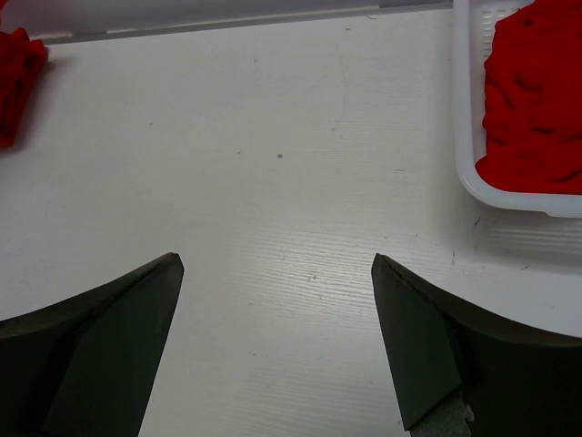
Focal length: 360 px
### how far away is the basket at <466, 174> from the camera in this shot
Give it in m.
about 0.280 m

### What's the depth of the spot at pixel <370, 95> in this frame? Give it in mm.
about 440 mm

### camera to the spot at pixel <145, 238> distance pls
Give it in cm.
about 44.9 cm

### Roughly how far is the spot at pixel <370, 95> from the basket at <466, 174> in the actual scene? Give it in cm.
about 20.4 cm

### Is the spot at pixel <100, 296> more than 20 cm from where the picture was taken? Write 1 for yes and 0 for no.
0

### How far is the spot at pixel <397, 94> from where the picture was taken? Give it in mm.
about 432 mm

